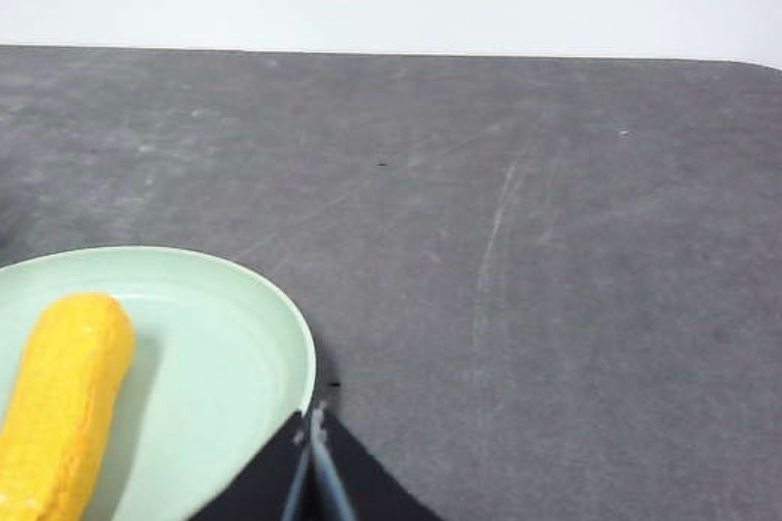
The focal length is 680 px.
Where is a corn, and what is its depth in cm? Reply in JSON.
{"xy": [39, 470], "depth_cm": 22.7}
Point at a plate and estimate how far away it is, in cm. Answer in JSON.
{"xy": [225, 362], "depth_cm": 31.5}
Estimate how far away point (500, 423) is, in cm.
28.7
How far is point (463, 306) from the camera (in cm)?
35.6
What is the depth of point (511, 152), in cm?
51.3
